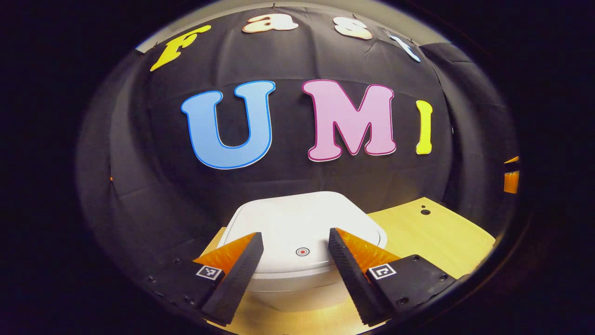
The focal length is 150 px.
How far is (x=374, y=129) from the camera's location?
460 millimetres

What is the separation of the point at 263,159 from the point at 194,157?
260 millimetres

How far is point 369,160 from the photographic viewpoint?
51.1 cm

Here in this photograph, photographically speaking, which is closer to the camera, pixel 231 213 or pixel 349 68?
pixel 349 68

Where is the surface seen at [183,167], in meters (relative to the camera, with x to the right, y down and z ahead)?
(-0.433, -0.026, 0.445)

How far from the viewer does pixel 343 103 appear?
1.373ft

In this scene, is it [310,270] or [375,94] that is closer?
[310,270]

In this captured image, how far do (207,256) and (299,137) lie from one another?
0.430m

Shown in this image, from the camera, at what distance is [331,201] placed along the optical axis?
0.840ft

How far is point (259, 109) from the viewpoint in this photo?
40.4cm

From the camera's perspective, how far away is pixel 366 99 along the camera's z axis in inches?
16.43

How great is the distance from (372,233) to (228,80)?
0.569 meters

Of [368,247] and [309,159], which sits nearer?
[368,247]

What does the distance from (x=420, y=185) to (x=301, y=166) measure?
670 millimetres

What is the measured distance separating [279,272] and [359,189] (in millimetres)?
529

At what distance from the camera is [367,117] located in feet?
1.450

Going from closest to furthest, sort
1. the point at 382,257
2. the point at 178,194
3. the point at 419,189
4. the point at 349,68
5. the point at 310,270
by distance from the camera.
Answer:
the point at 382,257 < the point at 310,270 < the point at 349,68 < the point at 178,194 < the point at 419,189

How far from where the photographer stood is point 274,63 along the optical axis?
0.355 metres

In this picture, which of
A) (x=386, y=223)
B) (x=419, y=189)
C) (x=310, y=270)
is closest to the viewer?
(x=310, y=270)

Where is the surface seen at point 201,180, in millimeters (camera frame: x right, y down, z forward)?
(-360, 28, 476)

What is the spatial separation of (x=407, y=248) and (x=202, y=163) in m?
0.820

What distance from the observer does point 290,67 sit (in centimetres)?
36.6

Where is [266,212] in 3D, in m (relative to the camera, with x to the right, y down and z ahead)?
(-0.051, 0.073, 0.234)
